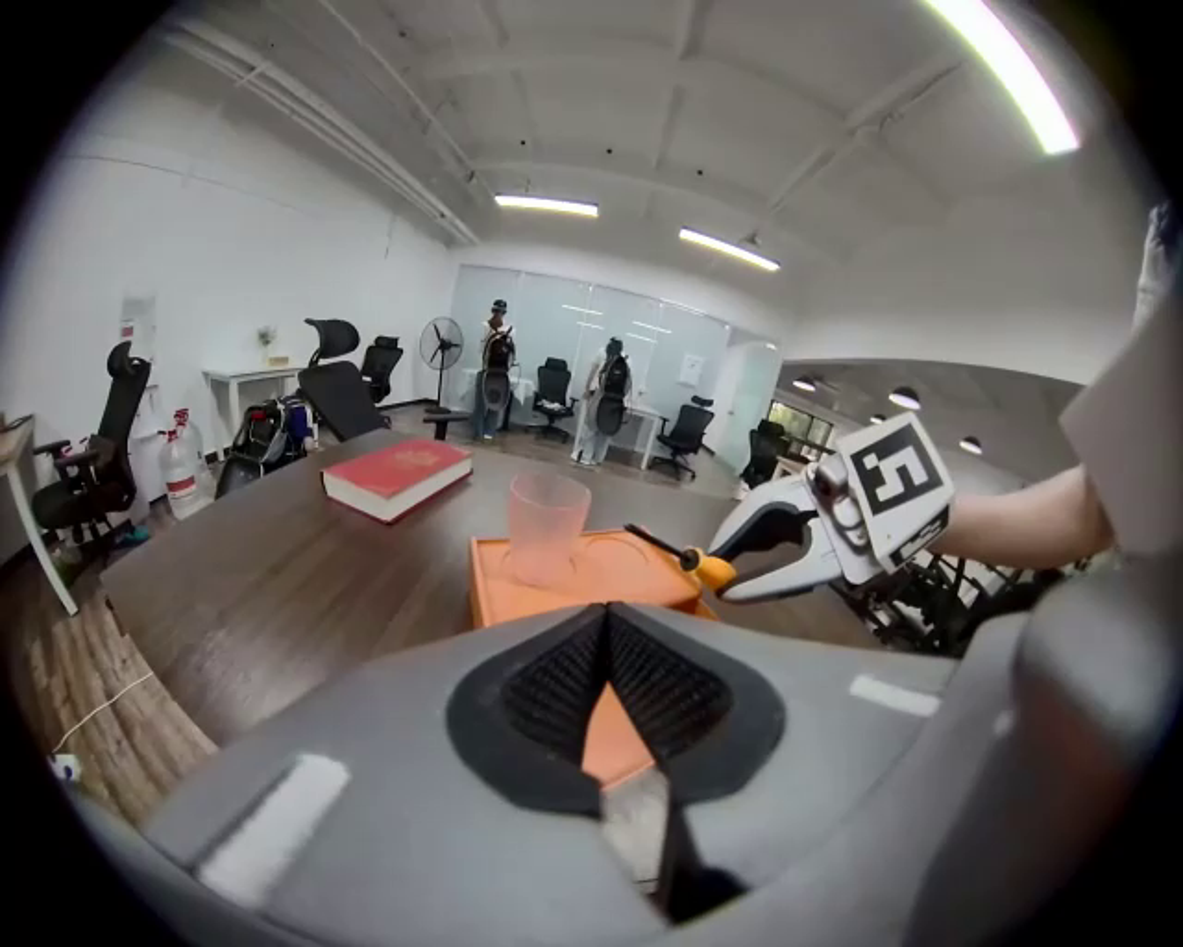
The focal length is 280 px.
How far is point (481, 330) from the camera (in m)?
3.86
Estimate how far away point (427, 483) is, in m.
0.46
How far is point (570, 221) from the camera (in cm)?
334.6
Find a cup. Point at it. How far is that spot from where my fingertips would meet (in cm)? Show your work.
Where the fingertips would meet: at (614, 598), depth ≈ 11.0 cm
Cup: at (551, 533), depth ≈ 23.5 cm
Ahead = object depth − fingertip depth = 23.5 − 11.0 = 12.5 cm
Right of the fingertips ≈ -4.5 cm
Down from the fingertips ≈ 0.1 cm
Straight-line distance = √(ahead² + right² + down²) = √(12.5² + (-4.5)² + 0.1²) = 13.3 cm
